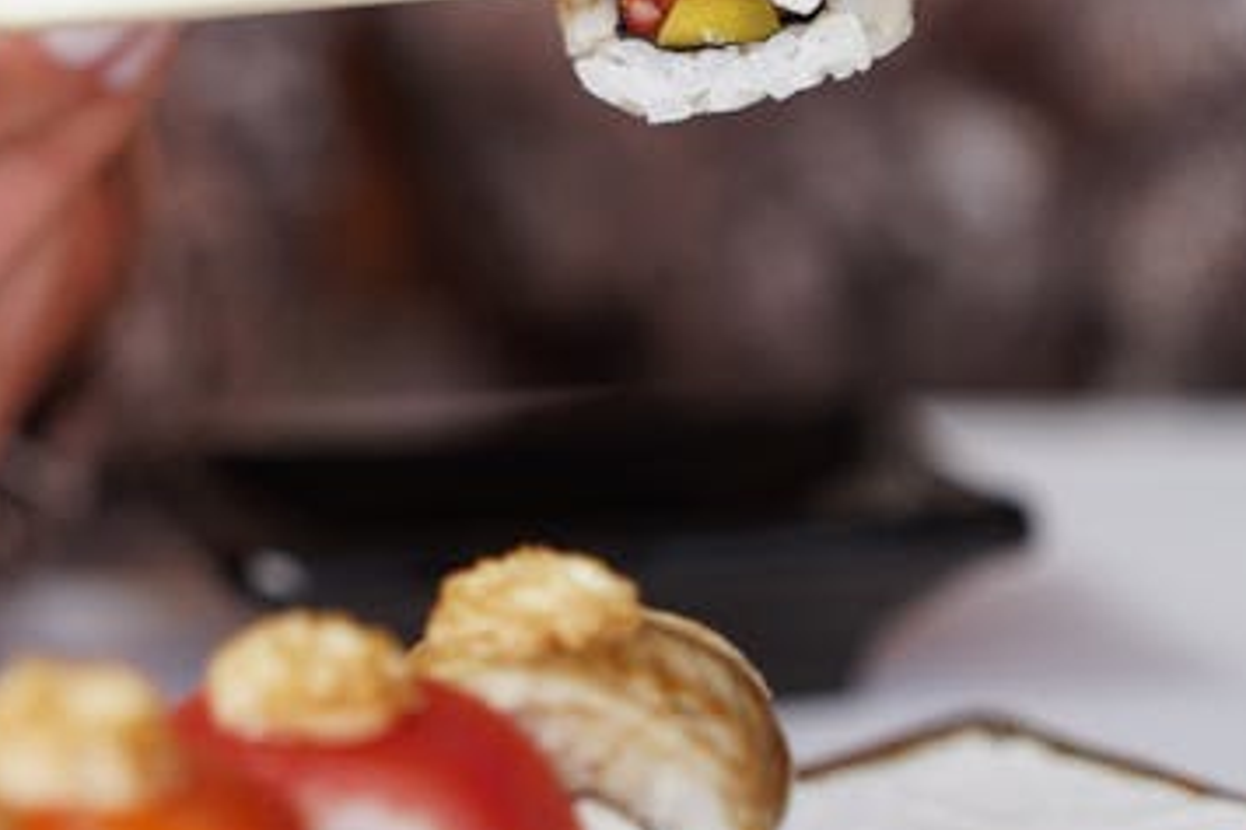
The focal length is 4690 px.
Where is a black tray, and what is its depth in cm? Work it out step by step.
Position in the image: (603, 492)
Edge pixels: (113, 485), (1023, 534)
Apparent size = sqrt((1023 - 113)**2 + (534 - 485)**2) = 911 px
Physical size ~ 12.6 cm
Depth = focal length * physical size / apparent size = 4690 * 12.6 / 911 = 64.9 cm
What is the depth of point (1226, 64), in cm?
85.1
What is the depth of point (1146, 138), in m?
0.86
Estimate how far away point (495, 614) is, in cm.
44.0
